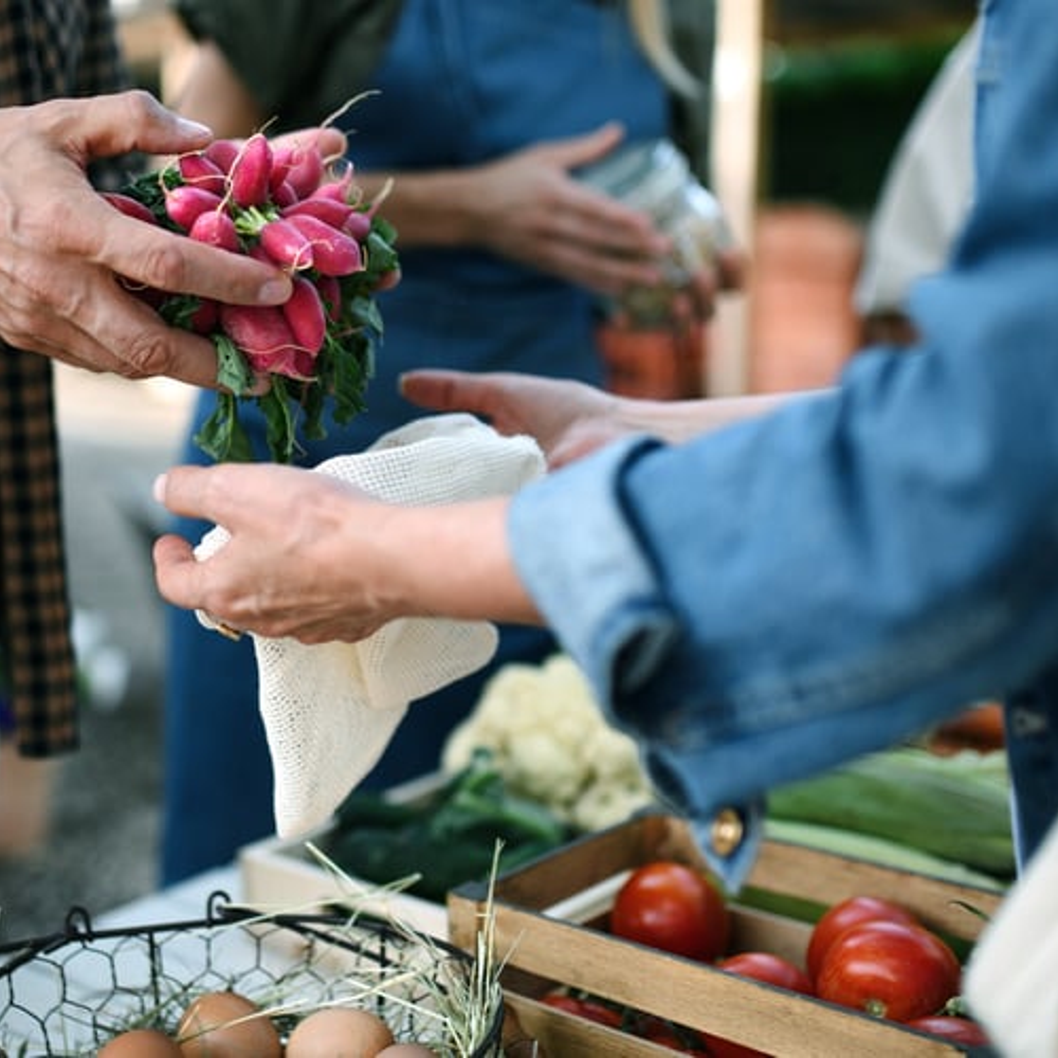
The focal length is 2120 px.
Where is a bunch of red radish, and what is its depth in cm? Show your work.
Position in the image: (295, 242)
Edges: (242, 140), (316, 436)
Size in pixels = √((316 − 242)² + (436 − 140)²) = 305 px
True size ≈ 12.5 cm
Depth = focal length × true size / size in pixels = 2120 × 12.5 / 305 = 86.9 cm
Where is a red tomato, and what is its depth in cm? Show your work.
Position in the image: (889, 972)
Edges: (822, 965), (959, 976)
Size in pixels = √((959 − 822)² + (976 − 965)²) = 137 px
True size ≈ 6.2 cm
Depth = focal length × true size / size in pixels = 2120 × 6.2 / 137 = 95.9 cm
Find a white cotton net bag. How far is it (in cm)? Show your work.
Position in the image: (405, 652)
Edges: (282, 834), (470, 415)
Size in pixels = √((470 − 282)² + (834 − 415)²) = 459 px
True size ≈ 18.2 cm
Depth = focal length × true size / size in pixels = 2120 × 18.2 / 459 = 84.1 cm
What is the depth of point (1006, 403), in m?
0.59
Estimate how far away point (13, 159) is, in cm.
83.3
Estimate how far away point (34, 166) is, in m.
0.83
